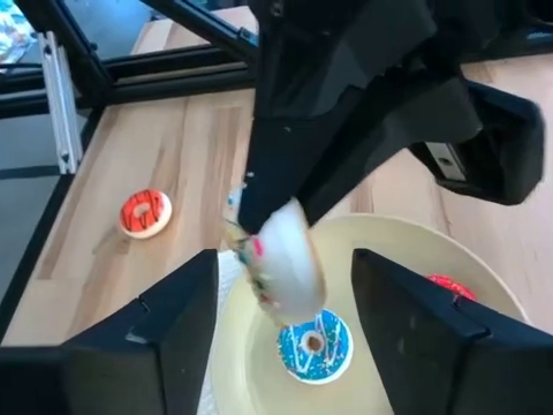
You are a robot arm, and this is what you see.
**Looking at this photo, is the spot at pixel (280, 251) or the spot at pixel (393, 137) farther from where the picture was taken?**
spot at pixel (393, 137)

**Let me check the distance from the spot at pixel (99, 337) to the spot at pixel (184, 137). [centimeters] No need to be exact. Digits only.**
38

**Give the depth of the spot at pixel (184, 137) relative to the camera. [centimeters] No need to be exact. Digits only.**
41

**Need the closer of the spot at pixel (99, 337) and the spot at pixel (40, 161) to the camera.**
spot at pixel (99, 337)

